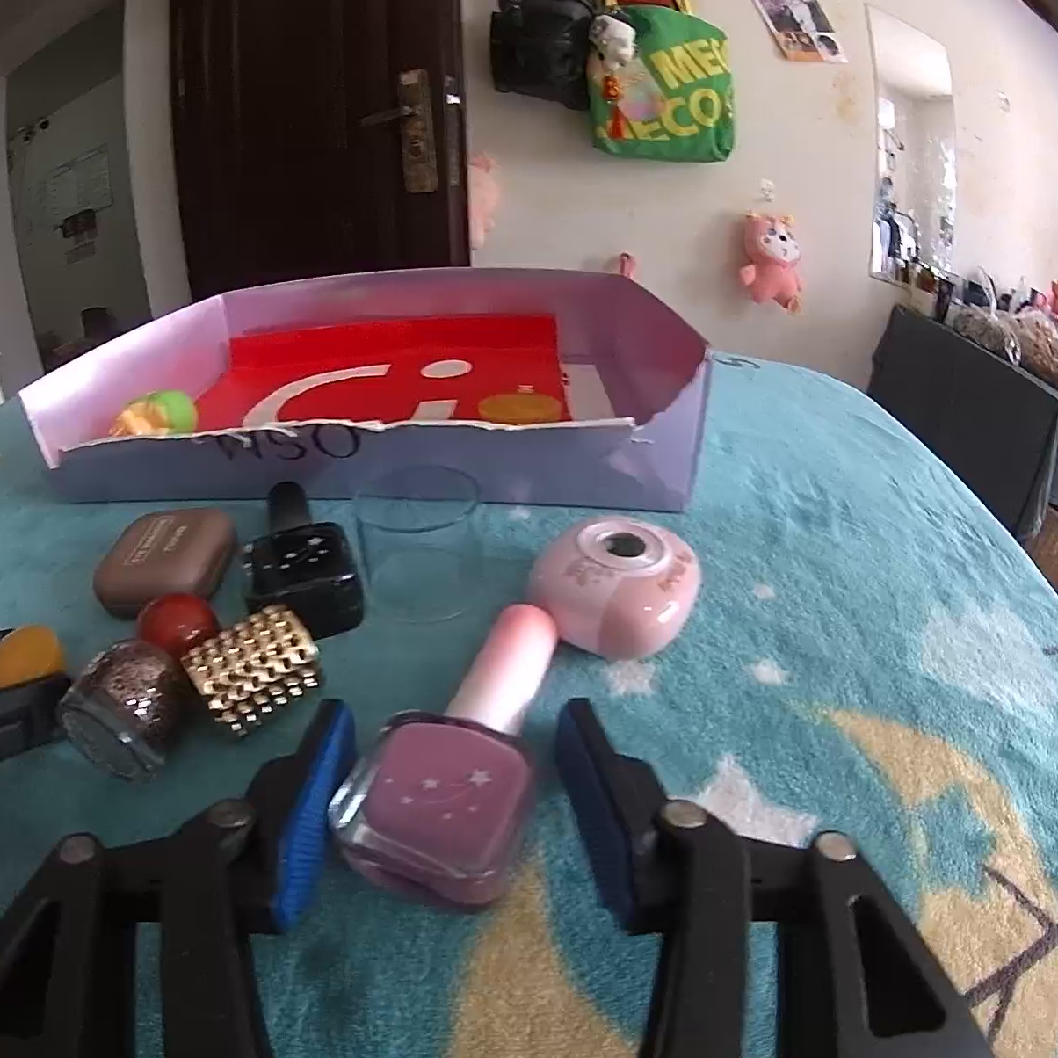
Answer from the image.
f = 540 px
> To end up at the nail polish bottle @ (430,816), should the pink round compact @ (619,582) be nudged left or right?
Left
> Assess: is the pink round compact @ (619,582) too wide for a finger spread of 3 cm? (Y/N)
Y
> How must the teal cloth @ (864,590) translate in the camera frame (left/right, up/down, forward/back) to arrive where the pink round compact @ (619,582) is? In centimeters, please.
Left by 11.0 cm, then up by 0.4 cm, then back by 2.3 cm
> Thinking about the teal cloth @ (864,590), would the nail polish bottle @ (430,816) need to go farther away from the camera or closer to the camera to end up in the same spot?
Farther
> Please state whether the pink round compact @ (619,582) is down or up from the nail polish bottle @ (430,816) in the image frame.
Up
